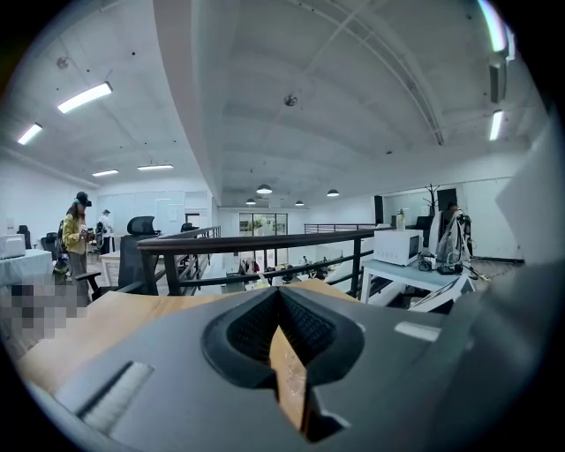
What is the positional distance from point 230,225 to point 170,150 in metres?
4.101

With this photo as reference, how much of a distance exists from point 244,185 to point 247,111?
14.141 ft

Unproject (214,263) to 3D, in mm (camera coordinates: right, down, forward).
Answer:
(-1798, 1081, 3364)

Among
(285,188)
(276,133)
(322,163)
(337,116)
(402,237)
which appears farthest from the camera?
(285,188)

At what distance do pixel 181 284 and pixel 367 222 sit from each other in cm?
672.0

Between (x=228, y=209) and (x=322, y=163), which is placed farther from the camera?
(x=228, y=209)

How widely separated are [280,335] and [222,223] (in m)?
6.468

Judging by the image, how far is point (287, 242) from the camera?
843mm

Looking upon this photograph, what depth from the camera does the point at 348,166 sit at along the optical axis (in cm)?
541.9

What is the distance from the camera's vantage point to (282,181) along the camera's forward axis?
6.915 m

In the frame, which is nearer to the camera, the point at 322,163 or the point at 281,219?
the point at 322,163

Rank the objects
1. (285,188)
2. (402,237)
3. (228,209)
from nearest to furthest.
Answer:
(402,237) < (228,209) < (285,188)

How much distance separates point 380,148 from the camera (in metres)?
3.730

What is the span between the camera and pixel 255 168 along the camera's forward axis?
215.45 inches

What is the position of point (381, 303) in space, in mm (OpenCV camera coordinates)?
(1314, 1027, 1328)

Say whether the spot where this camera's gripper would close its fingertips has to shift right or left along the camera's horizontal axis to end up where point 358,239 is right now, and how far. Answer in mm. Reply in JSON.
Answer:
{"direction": "right", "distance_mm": 704}

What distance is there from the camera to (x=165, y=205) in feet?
13.055

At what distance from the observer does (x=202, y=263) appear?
7.533 ft

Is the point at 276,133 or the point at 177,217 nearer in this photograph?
the point at 276,133

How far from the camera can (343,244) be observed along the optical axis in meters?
6.140

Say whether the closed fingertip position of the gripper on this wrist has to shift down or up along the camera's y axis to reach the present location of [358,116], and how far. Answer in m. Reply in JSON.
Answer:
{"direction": "up", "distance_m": 2.775}

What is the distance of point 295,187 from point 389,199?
16.167ft

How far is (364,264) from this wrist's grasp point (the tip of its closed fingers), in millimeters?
1168

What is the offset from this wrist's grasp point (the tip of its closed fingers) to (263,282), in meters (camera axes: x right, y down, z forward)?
(-0.083, 0.203, 0.450)

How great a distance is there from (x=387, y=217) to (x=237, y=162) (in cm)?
708.2

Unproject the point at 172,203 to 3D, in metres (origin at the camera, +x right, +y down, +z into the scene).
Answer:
(-4.004, -0.774, 4.123)

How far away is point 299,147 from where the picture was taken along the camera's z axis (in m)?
4.187
